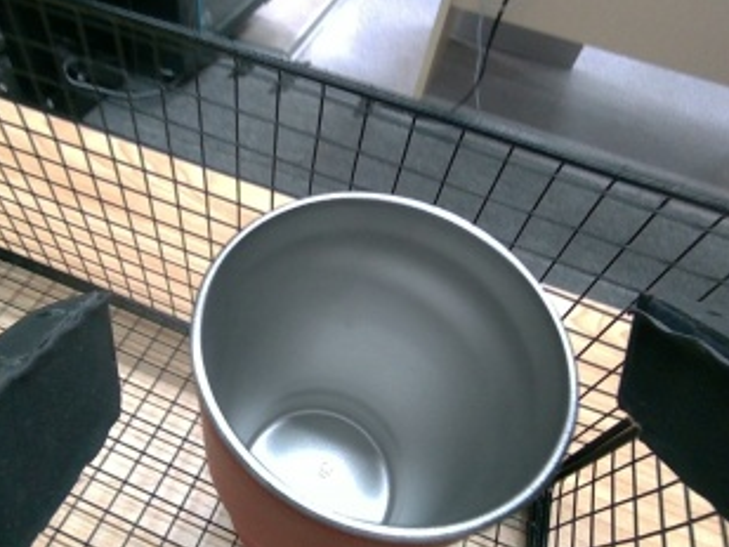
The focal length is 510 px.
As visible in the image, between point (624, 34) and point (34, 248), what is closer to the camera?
point (34, 248)

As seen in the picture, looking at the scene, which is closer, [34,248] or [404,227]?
[404,227]

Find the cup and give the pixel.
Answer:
[381,394]

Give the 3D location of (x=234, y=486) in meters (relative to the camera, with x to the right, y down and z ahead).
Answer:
(-0.027, 0.044, 0.103)

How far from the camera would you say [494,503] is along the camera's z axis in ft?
0.355

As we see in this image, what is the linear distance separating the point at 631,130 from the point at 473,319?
5.905ft

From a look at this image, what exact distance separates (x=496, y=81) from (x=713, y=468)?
6.029 ft

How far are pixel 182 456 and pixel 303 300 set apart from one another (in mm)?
111

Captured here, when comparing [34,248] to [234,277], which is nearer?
[234,277]

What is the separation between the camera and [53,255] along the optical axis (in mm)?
272

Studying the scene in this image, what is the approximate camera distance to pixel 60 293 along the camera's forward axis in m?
0.258

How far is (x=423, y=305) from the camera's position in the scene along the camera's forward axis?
0.515ft

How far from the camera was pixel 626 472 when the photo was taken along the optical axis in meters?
0.257

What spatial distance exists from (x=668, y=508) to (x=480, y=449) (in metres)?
0.164

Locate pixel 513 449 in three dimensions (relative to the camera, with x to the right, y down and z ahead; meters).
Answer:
(0.035, 0.042, 0.126)

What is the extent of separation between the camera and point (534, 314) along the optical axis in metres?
0.130

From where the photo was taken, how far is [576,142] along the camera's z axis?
1.597 meters

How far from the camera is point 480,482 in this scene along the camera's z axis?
0.134 metres
